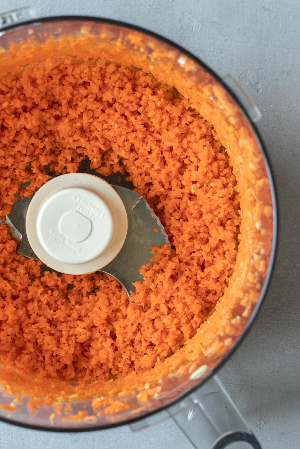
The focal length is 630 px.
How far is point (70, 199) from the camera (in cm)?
40.1
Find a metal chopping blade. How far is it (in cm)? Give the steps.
Pixel: (130, 246)
Endpoints: (5, 222), (169, 243)
Size in pixels = sqrt((169 - 5)^2 + (243 - 222)^2) = 165 px
True size: about 11.0 cm
Depth = focal length * true size / size in pixels = 630 * 11.0 / 165 = 42.0 cm
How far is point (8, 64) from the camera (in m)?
0.39
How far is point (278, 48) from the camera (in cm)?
40.9
